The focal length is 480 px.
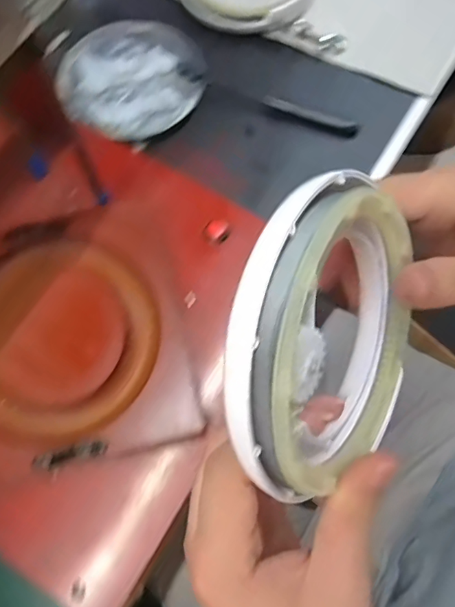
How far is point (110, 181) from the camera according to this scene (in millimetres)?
351

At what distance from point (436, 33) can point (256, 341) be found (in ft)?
2.661

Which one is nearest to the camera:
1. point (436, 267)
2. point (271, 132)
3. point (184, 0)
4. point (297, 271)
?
point (297, 271)

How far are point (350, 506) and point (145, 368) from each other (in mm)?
149

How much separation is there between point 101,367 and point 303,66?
1.150 ft

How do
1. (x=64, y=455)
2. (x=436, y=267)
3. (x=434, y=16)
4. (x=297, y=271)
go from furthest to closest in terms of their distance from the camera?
(x=434, y=16) → (x=64, y=455) → (x=436, y=267) → (x=297, y=271)

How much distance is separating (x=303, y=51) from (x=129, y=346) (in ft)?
1.116

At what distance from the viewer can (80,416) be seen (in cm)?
28.2

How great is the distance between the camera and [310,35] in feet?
1.475

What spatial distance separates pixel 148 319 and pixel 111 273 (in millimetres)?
40

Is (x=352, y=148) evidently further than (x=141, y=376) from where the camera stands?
Yes

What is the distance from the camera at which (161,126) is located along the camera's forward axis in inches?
17.07

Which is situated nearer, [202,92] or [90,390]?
[90,390]

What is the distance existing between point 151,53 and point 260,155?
5.92 inches

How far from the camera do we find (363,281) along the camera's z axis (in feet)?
0.787

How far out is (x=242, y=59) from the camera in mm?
475

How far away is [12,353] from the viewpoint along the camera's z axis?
0.292m

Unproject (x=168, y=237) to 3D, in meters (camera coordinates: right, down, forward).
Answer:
(-0.043, -0.046, 0.335)

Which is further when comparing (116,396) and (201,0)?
(201,0)

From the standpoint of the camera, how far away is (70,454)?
28.0cm

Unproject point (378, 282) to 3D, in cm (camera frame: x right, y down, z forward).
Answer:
(7.3, -1.0, 23.5)

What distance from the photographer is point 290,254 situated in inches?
6.21

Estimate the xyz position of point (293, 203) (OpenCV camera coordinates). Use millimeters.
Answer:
(22, -34, 165)
